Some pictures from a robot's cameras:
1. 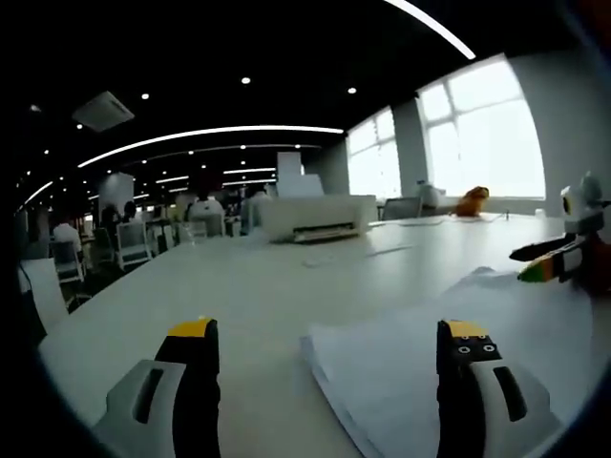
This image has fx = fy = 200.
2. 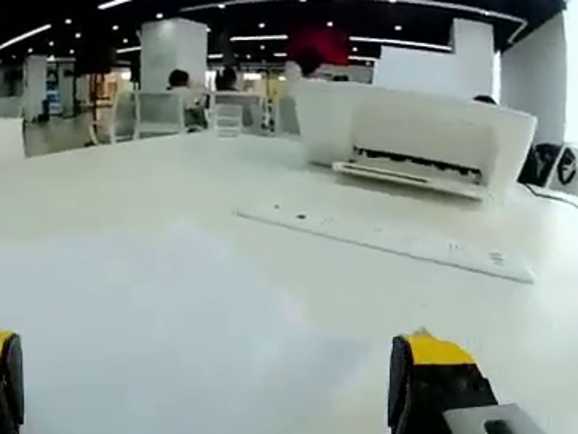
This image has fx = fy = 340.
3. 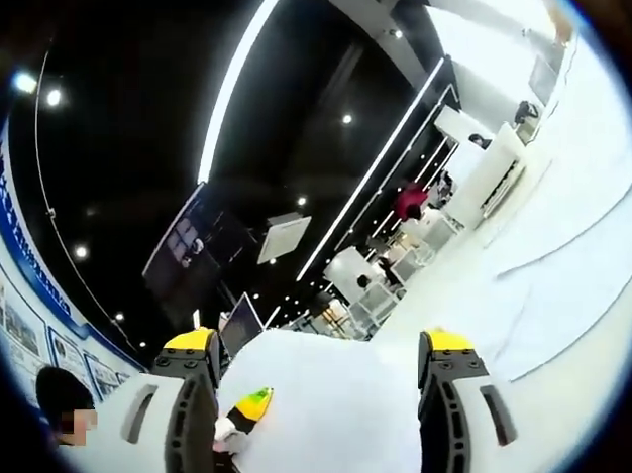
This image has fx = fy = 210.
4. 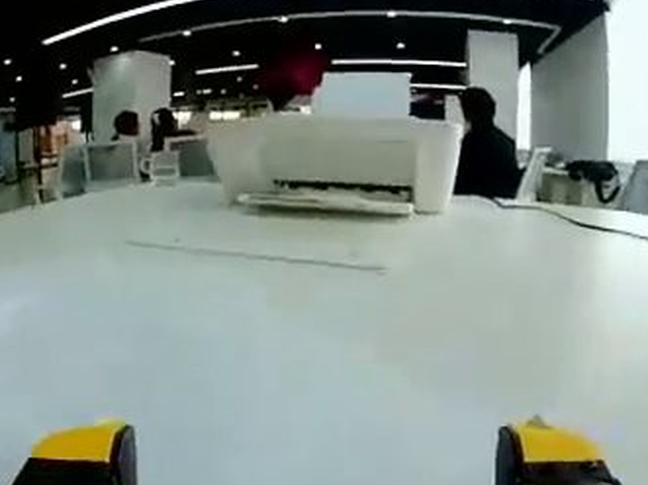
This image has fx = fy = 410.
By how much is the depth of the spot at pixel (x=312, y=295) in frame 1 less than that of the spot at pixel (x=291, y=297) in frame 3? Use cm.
512.8
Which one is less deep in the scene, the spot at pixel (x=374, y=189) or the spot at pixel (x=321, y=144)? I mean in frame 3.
spot at pixel (x=321, y=144)
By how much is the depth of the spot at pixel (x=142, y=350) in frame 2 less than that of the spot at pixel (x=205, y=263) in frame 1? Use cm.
28.9
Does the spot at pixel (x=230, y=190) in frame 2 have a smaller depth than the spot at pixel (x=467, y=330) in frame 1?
No.
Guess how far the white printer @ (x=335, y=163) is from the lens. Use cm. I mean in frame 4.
67.0
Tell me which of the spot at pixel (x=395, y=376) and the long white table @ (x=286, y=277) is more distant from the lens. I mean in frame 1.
long white table @ (x=286, y=277)
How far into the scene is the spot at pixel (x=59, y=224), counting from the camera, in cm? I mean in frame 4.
53.7
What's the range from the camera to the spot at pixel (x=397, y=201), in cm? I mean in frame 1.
180.4
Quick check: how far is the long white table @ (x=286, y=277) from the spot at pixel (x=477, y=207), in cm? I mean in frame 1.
155.6
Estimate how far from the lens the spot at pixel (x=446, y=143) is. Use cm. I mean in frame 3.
486.9
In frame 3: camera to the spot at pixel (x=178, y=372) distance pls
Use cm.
5.2
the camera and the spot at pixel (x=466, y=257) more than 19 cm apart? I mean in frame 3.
Yes.
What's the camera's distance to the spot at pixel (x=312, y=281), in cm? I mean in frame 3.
569.1
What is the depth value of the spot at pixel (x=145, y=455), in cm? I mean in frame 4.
12.6
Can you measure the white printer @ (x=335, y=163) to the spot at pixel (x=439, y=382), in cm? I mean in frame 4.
52.7
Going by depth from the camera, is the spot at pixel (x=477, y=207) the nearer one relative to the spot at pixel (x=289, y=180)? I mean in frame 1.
No.
